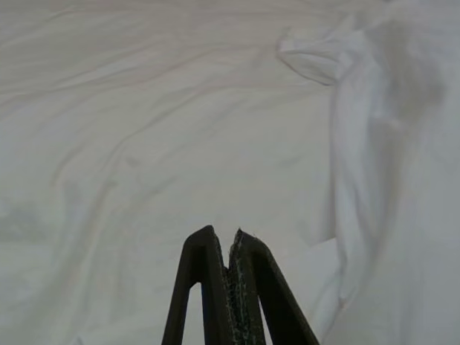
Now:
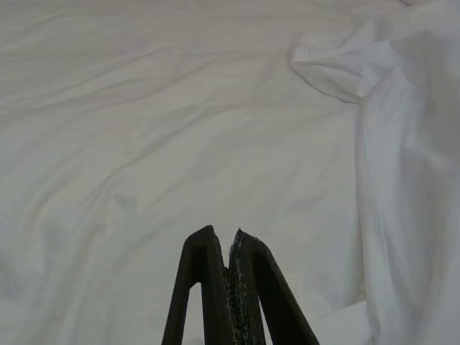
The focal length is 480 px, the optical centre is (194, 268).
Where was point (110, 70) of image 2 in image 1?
[115, 59]
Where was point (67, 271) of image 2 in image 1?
[85, 219]
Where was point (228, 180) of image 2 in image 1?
[221, 144]
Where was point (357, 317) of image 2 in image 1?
[328, 252]
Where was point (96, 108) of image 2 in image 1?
[105, 88]
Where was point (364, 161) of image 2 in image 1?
[336, 128]
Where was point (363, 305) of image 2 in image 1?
[333, 242]
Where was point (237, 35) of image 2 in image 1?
[230, 30]
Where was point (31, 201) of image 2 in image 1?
[53, 162]
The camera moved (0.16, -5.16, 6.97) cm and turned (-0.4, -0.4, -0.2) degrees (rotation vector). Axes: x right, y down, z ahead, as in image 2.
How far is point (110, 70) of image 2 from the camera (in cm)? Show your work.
Same point in image 1: (115, 59)
Lens distortion: small
Corrected for the turn = (115, 59) rotated by (0.4, 0.4, 0.2) degrees = (119, 55)
Parallax in y = 55 - 70 = -15 px
Pixels from centre = 55 - 268 = -213 px
Depth = (focal length × move down - pixels from centre × move ahead) / parallax = (480 × (-5.16) - (-213) × 6.97) / (-15) = (-2476.8 - (-1484.61)) / (-15) = -992.19 / (-15) = 66.1 cm
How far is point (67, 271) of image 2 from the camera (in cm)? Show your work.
Same point in image 1: (85, 219)
Lens distortion: small
Corrected for the turn = (85, 219) rotated by (0.4, 0.4, 0.2) degrees = (89, 215)
Parallax in y = 215 - 271 = -56 px
Pixels from centre = 215 - 268 = -53 px
Depth = (focal length × move down - pixels from centre × move ahead) / parallax = (480 × (-5.16) - (-53) × 6.97) / (-56) = (-2476.8 - (-369.41)) / (-56) = -2107.39 / (-56) = 37.6 cm
